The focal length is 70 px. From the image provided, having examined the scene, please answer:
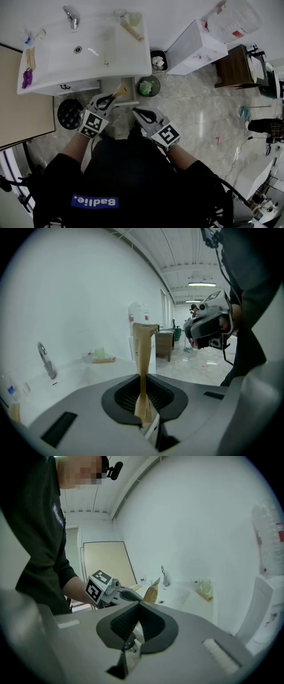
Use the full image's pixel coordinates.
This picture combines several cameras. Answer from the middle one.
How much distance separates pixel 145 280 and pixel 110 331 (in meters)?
1.483

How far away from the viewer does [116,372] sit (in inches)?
14.86

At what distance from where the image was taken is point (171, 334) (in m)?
1.437

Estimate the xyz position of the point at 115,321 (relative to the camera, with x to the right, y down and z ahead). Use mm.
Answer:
(-323, -250, 781)

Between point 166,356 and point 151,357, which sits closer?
point 151,357

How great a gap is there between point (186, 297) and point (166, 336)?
4.371m

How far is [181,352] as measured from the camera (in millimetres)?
2050

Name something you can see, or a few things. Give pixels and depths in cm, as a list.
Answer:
- tan packet [143, 348]: 10.9 cm

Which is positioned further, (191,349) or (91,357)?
(191,349)

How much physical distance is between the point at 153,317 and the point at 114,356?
152.8 cm

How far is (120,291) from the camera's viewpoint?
763mm

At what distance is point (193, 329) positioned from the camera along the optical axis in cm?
10.2

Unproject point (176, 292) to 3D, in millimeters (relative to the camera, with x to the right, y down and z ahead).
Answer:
(2101, -2975, 3306)

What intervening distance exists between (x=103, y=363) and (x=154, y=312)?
1.701 metres

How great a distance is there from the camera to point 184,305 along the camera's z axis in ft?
12.856

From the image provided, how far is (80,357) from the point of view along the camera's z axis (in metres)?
0.467

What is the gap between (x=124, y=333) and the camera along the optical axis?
0.928 metres

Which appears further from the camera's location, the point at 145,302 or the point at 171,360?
the point at 171,360
